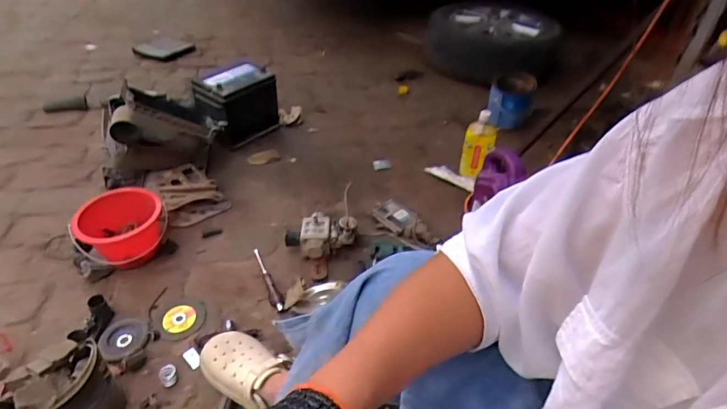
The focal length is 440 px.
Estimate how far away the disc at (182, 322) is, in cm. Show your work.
Endpoints: (152, 319), (205, 319)
Physical span ≈ 11.2 cm
Span in the image = 205 − 152 = 53 px
Depth = focal length × physical span / span in the image = 440 × 11.2 / 53 = 93.0 cm
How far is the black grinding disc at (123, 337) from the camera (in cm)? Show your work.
Endpoints: (99, 351), (147, 326)
Physical span ≈ 10.9 cm
Span in the image = √((147 − 99)² + (351 − 326)²) = 54 px
Depth = focal length × physical span / span in the image = 440 × 10.9 / 54 = 88.8 cm
